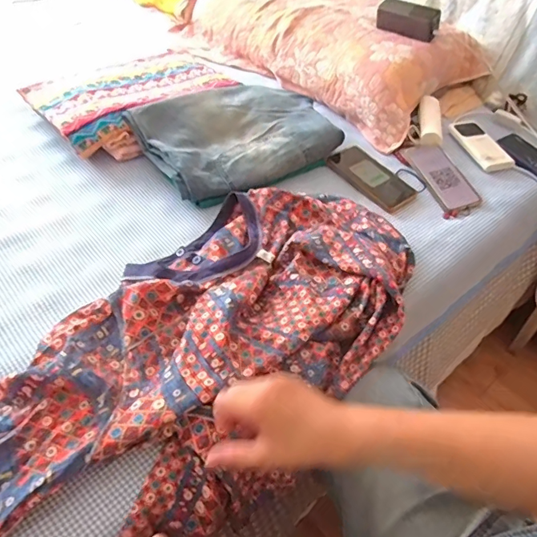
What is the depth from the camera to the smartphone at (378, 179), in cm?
82.7
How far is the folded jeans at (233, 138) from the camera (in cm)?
81.1
